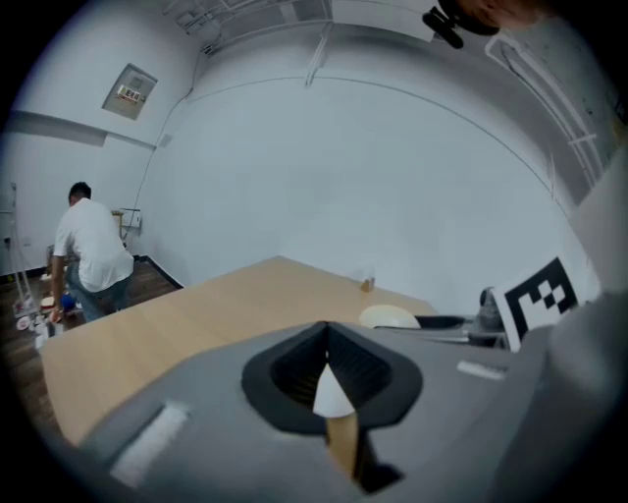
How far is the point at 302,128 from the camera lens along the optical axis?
75.4 centimetres

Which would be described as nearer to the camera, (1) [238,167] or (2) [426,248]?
(2) [426,248]

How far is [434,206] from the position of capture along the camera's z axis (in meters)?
0.69

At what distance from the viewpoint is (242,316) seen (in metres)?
0.31

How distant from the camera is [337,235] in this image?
2.633ft

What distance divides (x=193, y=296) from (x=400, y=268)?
0.90 metres

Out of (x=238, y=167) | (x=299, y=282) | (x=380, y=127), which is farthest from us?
(x=238, y=167)

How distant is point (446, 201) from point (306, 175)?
2.718 feet

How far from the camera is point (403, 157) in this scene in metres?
0.69

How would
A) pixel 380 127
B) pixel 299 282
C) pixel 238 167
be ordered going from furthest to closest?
1. pixel 238 167
2. pixel 380 127
3. pixel 299 282

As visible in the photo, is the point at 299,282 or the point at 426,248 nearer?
the point at 299,282

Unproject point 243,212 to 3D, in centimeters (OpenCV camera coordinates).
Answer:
(-47.7, -24.6, 87.6)

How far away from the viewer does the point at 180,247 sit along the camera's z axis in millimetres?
1011

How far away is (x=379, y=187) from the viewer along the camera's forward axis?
734 millimetres

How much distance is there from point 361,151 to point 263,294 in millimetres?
853

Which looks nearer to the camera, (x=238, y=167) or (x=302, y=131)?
(x=302, y=131)

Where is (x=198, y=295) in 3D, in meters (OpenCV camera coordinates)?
(-0.303, 0.112, 0.308)

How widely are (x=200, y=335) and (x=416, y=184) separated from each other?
1.05m

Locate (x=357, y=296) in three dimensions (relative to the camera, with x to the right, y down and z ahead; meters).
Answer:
(0.172, 0.198, 0.622)

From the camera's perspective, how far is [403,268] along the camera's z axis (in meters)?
0.76

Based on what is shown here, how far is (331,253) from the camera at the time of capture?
2.689ft

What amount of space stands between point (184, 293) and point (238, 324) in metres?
0.17

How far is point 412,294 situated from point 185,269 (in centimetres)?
172.6
